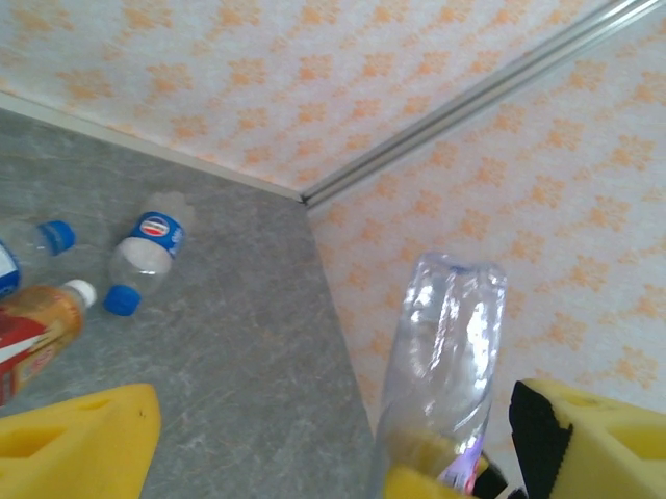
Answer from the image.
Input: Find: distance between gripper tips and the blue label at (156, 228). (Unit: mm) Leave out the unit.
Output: 403
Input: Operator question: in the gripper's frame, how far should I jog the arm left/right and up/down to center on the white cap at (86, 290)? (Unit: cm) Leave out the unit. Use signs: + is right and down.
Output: -23, 13
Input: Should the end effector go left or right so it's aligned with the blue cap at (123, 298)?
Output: left
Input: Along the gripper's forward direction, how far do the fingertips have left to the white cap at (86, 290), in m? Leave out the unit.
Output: 0.25
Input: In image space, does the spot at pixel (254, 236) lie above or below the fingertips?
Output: above
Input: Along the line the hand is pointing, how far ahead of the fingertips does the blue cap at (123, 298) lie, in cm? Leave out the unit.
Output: 27
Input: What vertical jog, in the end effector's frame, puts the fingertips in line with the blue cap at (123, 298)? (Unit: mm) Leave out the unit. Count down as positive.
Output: 146
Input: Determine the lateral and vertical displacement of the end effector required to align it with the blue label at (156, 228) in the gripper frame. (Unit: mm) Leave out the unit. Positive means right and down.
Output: -193, 100
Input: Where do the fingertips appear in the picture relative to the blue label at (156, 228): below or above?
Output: below
